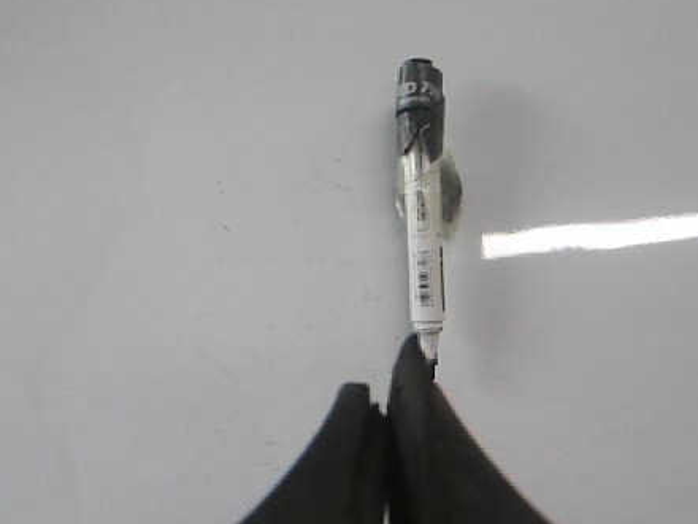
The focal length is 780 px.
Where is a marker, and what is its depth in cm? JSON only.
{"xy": [418, 96], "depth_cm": 32.3}
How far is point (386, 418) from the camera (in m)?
0.104
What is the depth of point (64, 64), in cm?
36.1
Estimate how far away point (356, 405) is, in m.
0.104
